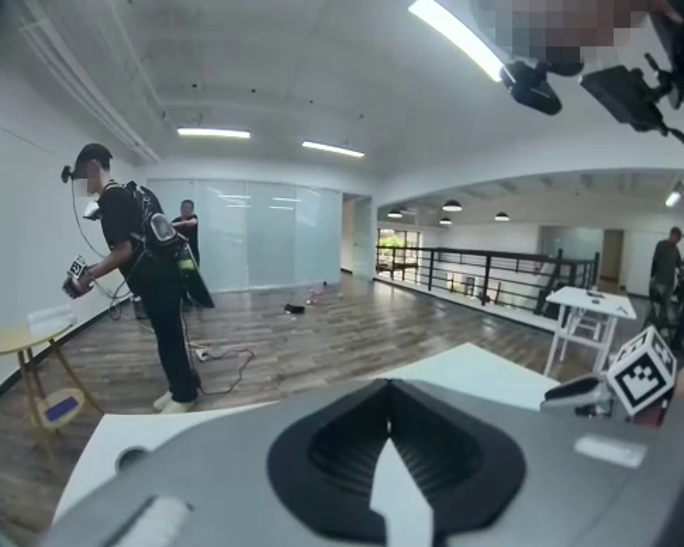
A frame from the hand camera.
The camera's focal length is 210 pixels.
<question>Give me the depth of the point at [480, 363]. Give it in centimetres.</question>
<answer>44.1cm</answer>
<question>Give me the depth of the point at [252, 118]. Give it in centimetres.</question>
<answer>358.3cm</answer>
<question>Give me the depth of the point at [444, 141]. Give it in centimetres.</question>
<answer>325.6cm</answer>
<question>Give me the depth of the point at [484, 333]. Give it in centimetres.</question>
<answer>209.5cm</answer>
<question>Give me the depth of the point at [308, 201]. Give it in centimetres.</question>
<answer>466.2cm</answer>
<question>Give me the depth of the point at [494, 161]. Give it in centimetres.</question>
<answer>244.3cm</answer>
